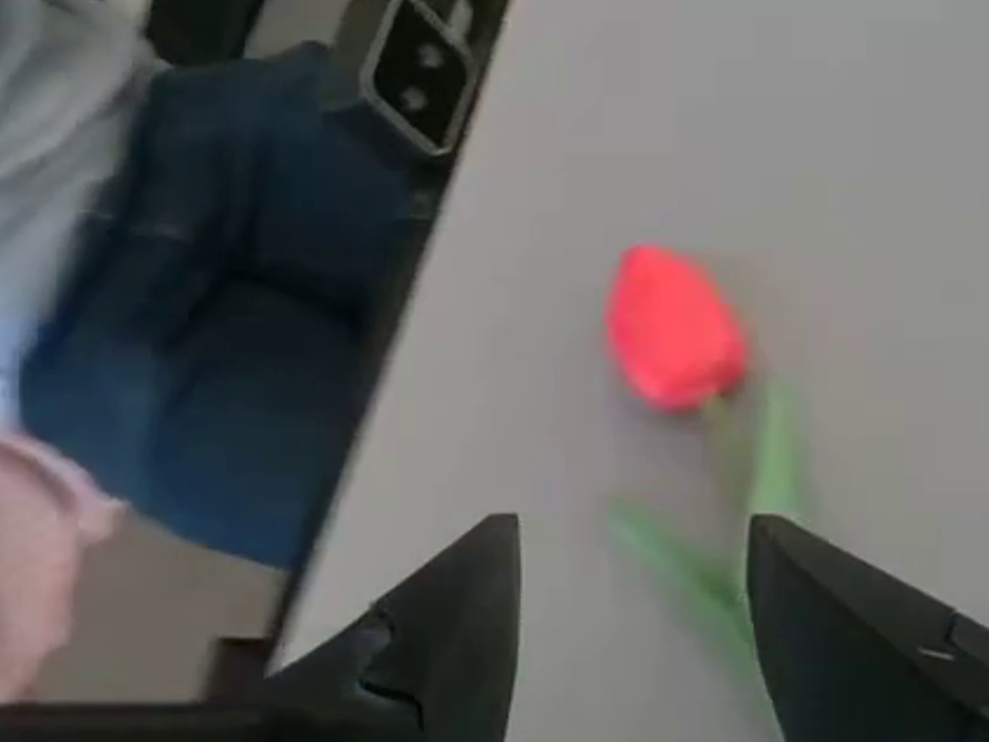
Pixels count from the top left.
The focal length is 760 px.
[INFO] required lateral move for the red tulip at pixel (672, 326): right
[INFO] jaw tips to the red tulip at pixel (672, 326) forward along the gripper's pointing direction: 0.095 m
